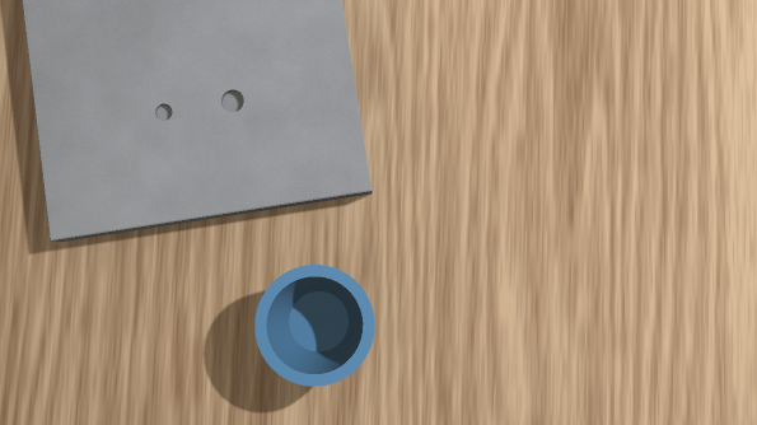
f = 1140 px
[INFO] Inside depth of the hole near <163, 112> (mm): 4 millimetres
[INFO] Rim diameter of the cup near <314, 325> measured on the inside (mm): 38 millimetres
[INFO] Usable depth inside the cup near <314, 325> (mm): 34 millimetres
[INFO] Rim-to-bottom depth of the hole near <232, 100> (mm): 5 millimetres
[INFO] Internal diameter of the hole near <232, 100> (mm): 10 millimetres
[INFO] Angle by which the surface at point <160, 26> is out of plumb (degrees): 90 deg
